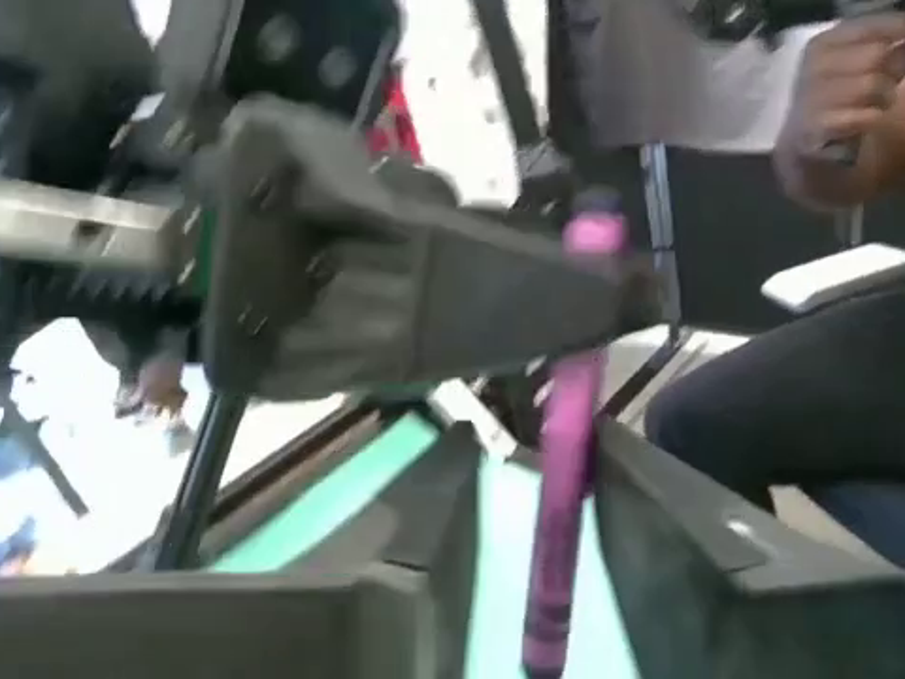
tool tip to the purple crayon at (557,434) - 0.6 centimetres.
